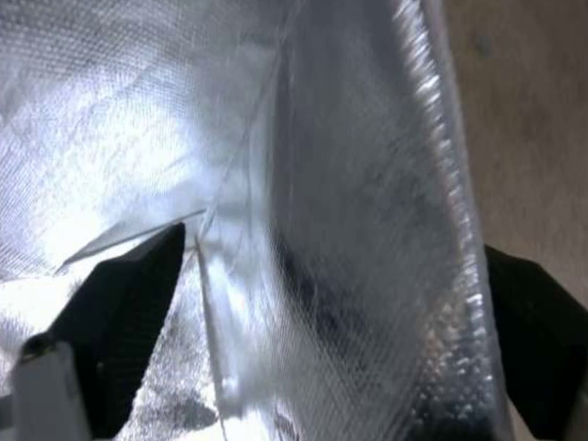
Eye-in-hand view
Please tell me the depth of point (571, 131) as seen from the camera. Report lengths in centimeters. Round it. Approximately 52 centimeters.
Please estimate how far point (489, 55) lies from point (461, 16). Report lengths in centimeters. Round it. Looks like 6 centimeters.
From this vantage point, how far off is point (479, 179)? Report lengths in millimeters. It's about 431 millimeters away.
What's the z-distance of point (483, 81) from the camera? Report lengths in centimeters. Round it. 47 centimeters or so.
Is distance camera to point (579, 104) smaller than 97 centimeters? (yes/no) Yes.
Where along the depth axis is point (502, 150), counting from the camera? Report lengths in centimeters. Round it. Somewhere near 46 centimeters.
